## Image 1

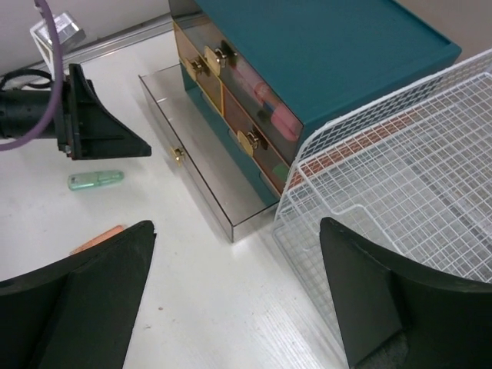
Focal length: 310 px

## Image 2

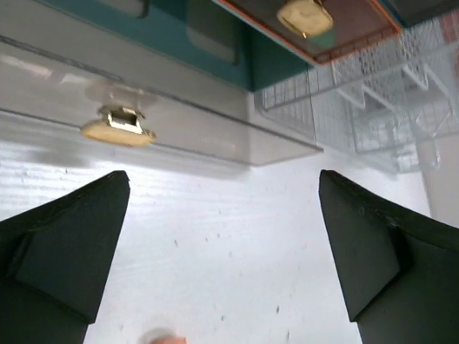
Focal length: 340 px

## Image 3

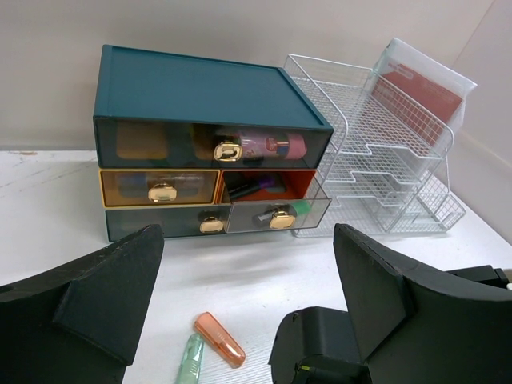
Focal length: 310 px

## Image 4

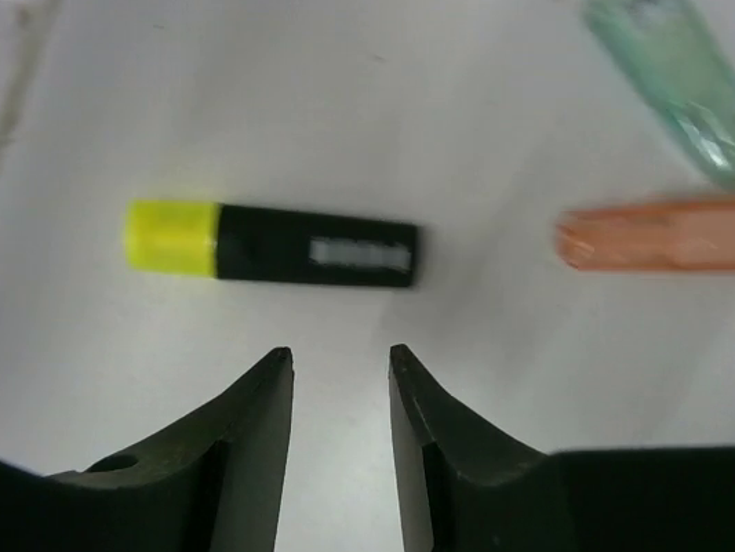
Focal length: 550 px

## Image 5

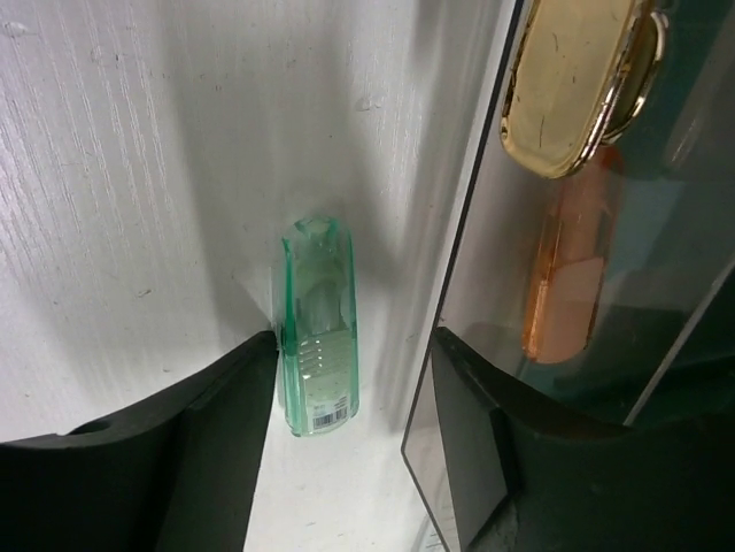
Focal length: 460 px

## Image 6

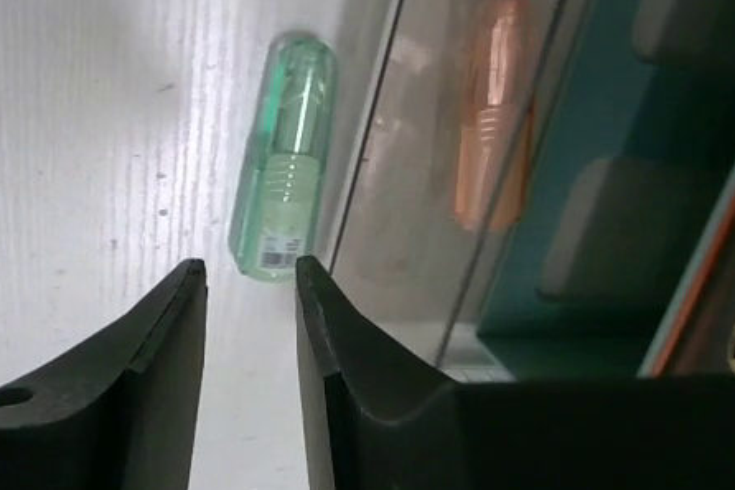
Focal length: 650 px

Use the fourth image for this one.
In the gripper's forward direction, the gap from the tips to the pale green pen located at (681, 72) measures 8.6 cm.
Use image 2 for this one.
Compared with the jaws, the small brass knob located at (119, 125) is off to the left.
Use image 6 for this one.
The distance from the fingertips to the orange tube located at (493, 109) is 13.2 cm.
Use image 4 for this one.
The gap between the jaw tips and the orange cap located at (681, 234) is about 12.7 cm.
